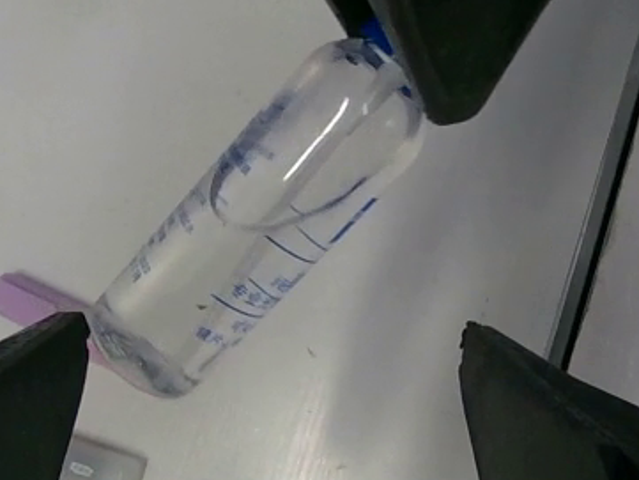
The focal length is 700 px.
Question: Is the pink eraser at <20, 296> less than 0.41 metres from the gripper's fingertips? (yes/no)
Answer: Yes

